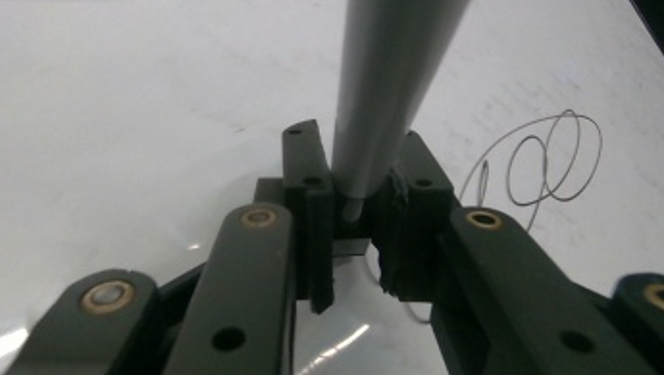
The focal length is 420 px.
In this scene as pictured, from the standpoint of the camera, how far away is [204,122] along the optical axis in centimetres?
11.4

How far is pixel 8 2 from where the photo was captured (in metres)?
0.100

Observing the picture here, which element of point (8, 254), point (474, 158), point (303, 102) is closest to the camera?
point (8, 254)

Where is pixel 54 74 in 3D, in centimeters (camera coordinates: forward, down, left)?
(10.0, -2.8, 6.8)

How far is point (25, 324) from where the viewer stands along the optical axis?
0.274 feet

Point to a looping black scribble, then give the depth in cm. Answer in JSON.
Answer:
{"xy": [541, 160], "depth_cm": 17.4}

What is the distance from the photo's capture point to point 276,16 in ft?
0.445

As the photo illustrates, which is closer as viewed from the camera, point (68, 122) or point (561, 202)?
point (68, 122)

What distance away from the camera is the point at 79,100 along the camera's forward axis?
0.101m

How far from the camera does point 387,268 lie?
92mm

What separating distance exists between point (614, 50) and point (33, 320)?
280 mm

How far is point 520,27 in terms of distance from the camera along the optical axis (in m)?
0.197

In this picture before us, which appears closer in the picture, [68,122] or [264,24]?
[68,122]

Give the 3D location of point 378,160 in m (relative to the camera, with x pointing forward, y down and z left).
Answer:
(0.076, -0.005, -0.008)

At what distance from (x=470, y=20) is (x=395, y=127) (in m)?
0.139

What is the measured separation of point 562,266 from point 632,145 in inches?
3.65

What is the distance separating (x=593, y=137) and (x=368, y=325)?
0.149 metres

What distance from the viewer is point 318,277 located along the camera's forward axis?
8.7 centimetres

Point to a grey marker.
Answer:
(393, 74)
